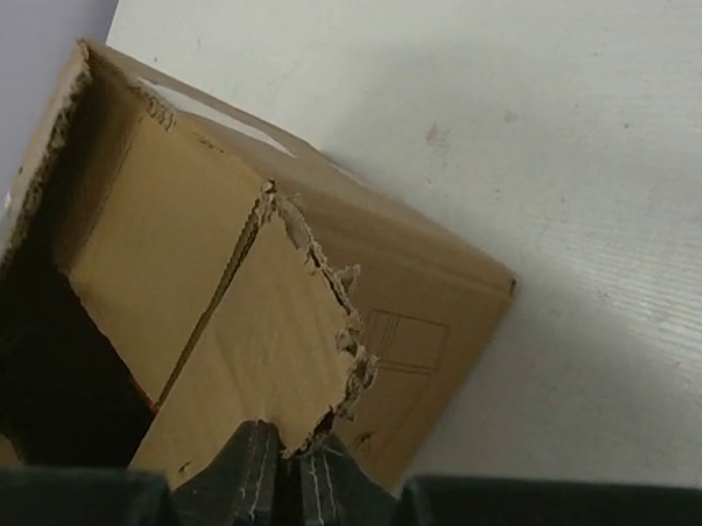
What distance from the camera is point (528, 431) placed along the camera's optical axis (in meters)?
0.321

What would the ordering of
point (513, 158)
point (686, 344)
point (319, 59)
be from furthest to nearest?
point (319, 59) > point (513, 158) > point (686, 344)

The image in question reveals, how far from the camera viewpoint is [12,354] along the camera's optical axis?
269 mm

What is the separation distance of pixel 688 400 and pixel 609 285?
0.057 m

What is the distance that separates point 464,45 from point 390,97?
0.184ft

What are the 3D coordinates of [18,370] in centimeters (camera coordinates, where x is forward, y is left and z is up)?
(27.3, 14.5, -4.7)

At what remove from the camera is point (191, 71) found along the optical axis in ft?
1.863

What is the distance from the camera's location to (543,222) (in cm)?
33.4

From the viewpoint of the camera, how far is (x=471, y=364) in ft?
1.121

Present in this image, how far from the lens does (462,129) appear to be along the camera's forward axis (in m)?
0.374

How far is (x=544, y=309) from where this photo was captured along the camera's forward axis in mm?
326

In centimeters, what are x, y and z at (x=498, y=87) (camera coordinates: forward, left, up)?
(36.3, -8.2, 9.8)

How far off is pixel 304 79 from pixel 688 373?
12.19 inches

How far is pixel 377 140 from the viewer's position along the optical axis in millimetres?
412

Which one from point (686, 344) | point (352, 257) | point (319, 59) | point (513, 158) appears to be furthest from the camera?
point (319, 59)

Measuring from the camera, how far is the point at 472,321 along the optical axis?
0.315m

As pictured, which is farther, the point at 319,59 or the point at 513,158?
the point at 319,59

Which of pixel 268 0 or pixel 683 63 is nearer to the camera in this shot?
pixel 683 63

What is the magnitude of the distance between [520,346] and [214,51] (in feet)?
1.222

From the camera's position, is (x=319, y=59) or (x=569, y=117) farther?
(x=319, y=59)

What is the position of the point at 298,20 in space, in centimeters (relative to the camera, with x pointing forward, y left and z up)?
(48.4, 4.0, 18.6)

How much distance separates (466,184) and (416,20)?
0.398 feet

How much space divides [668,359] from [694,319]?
0.020 meters
